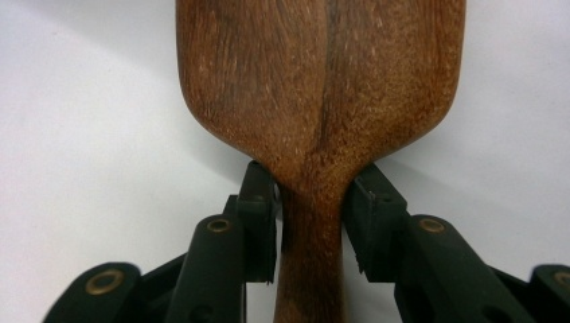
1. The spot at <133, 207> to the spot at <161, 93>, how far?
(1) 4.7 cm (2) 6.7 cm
(1) 4.7 cm
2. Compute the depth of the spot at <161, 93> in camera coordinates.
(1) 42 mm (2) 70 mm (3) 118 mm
(3) 118 mm
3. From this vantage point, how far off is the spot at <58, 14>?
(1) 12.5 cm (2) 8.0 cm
(1) 12.5 cm
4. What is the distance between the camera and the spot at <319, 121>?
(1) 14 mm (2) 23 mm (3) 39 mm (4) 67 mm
(4) 67 mm
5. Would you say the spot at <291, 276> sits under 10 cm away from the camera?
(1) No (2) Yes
(2) Yes
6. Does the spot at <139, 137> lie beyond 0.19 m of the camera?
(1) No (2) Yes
(1) No
